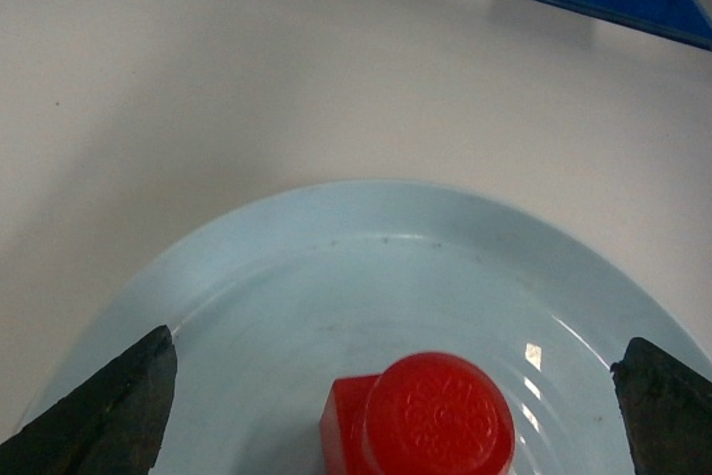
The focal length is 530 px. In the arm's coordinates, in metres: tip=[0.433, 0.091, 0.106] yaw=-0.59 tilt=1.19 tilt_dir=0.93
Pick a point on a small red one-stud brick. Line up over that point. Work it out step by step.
Small red one-stud brick: pixel (421, 455)
Spot straight below the gripper: (394, 345)
Error right in the image ~ 0.004 m
Error up in the image ~ -0.020 m
Image right, in the arm's axes = (cos(yaw), sin(yaw)) = (cos(-0.59), sin(-0.59)) = (0.831, -0.556)
Image up, in the arm's axes = (-sin(yaw), cos(yaw)) = (0.556, 0.831)
Move = error right * image right + error up * image up = 0.004 * (0.831, -0.556) + (-0.020) * (0.556, 0.831) = (-0.008, -0.019) m
Goal = tip + move = (0.433, 0.091) + (-0.008, -0.019) = (0.425, 0.072) m
Distance to move = sqrt((-0.008)**2 + (-0.019)**2) = 0.021 m
Lined up already (within 0.02 m)? 0.021 >= 0.02, so no
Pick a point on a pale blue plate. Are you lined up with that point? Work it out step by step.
Pale blue plate: pixel (314, 283)
Spot straight below the gripper: (394, 345)
Error right in the image ~ -0.014 m
Error up in the image ~ 0.042 m
Image right, in the arm's axes = (cos(yaw), sin(yaw)) = (cos(-0.59), sin(-0.59)) = (0.831, -0.556)
Image up, in the arm's axes = (-sin(yaw), cos(yaw)) = (0.556, 0.831)
Move = error right * image right + error up * image up = -0.014 * (0.831, -0.556) + 0.042 * (0.556, 0.831) = (0.012, 0.043) m
Goal = tip + move = (0.433, 0.091) + (0.012, 0.043) = (0.445, 0.134) m
Distance to move = sqrt(0.012**2 + 0.043**2) = 0.045 m
Lined up (within 0.02 m)? 0.045 >= 0.02, so no
